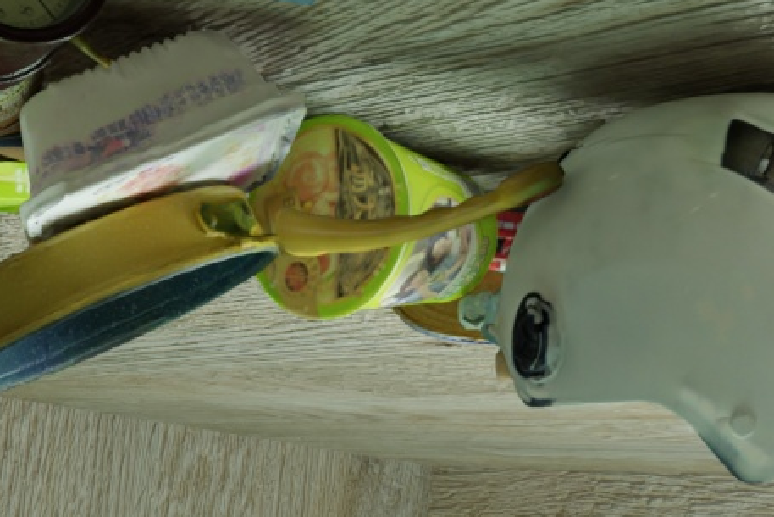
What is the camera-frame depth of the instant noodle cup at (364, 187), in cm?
88.6
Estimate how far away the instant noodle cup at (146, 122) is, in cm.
75.5
